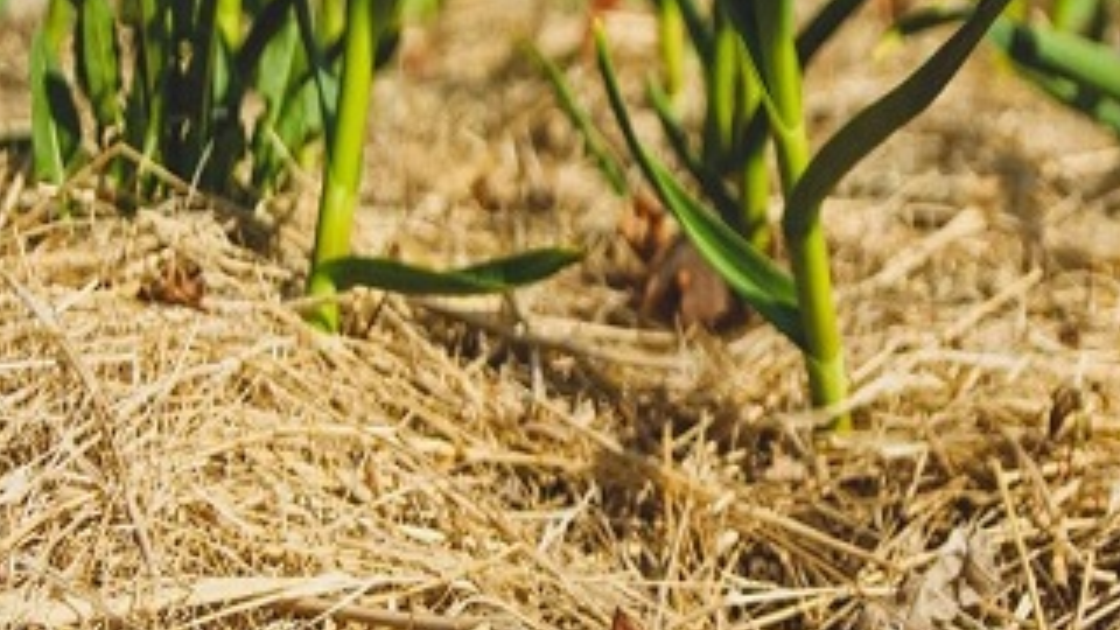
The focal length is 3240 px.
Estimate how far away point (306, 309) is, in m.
0.892
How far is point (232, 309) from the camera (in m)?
0.878
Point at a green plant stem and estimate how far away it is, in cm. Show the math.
Location: (806, 243)
Opposite edges: (778, 36), (834, 428)
Size in the image = sqrt((834 - 778)^2 + (428 - 36)^2) = 396 px
Physical size: about 10.5 cm
Distance = focal length * physical size / size in the image = 3240 * 10.5 / 396 = 85.9 cm
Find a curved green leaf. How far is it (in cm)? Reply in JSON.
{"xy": [950, 50], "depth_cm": 78.0}
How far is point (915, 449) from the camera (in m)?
0.863
